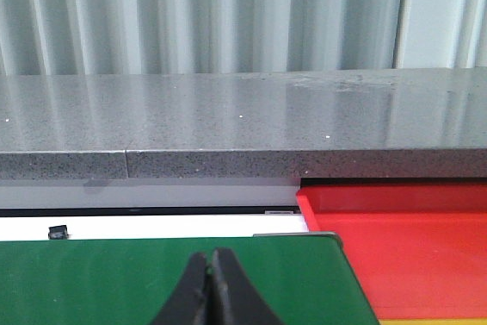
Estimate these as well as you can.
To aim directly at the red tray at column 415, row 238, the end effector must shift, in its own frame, down.
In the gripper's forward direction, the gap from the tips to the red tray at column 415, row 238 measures 33 cm.
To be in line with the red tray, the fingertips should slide 23 cm to the right.
